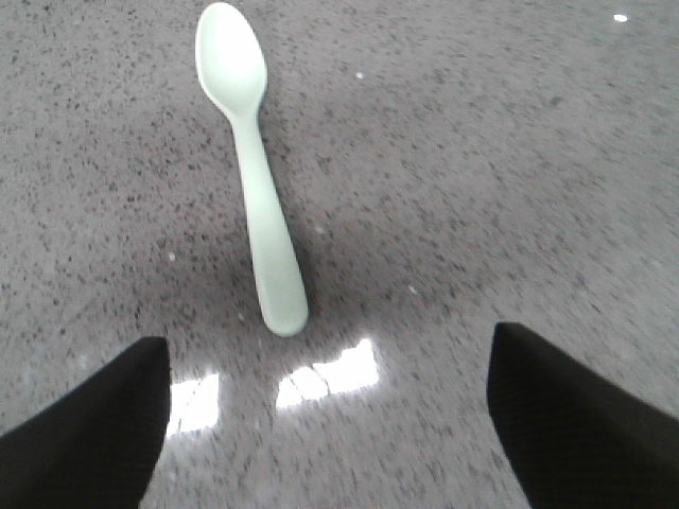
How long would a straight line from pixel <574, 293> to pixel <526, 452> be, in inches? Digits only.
7.9

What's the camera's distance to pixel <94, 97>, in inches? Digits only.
10.0

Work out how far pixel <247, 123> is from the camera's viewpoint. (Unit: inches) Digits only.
9.9

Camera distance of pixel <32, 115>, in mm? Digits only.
249

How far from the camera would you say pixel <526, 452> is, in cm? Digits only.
9.8

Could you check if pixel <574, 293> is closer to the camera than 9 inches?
no

